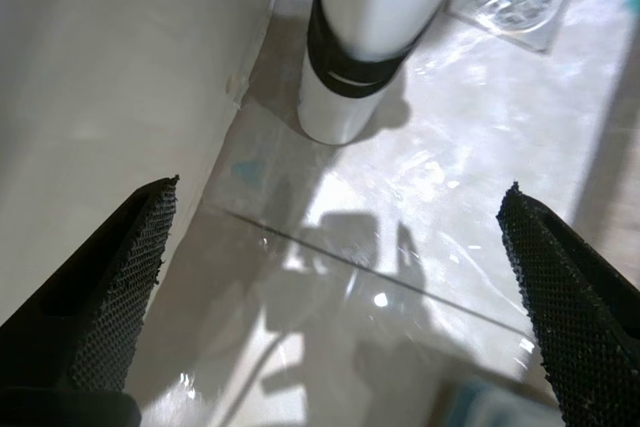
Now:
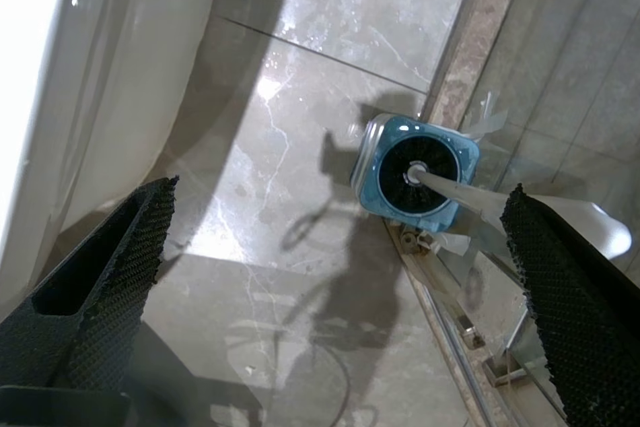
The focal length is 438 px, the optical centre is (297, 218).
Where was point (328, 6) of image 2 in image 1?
[382, 202]
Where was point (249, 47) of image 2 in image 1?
[256, 253]
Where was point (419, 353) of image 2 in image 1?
out of view
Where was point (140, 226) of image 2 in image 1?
on the gripper
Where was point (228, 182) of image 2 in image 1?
out of view
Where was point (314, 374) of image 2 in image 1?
out of view
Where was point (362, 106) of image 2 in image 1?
[430, 353]
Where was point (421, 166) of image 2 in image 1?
out of view
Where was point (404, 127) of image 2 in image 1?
out of view
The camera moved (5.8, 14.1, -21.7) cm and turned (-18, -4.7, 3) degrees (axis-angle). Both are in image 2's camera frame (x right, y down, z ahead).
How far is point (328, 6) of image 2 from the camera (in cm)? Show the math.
Same point in image 1: (382, 202)
Lens distortion: small
Without the rotation = (382, 202) rotated by (18, 4.7, -3) degrees = (422, 50)
Parallax in x = 422 - 328 = 94 px
Pixels from centre = 422 - 297 = 125 px
Depth = (focal length · move right - pixels from centre · move ahead) / parallax = (438 · 5.8 - 125 · (-21.7)) / 94 = (2540.4 - (-2712.5)) / 94 = 5252.9 / 94 = 55.9 cm
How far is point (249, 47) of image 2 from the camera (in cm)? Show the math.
Same point in image 1: (256, 253)
Lens distortion: small
Without the rotation = (256, 253) rotated by (18, 4.7, -3) degrees = (290, 115)
Parallax in y = 115 - 47 = 68 px
Pixels from centre = 115 - 218 = -103 px
Depth = (focal length · move down - pixels from centre · move ahead) / parallax = (438 · 14.1 - (-103) · (-21.7)) / 68 = (6175.8 - 2235.1) / 68 = 3940.7 / 68 = 58.0 cm
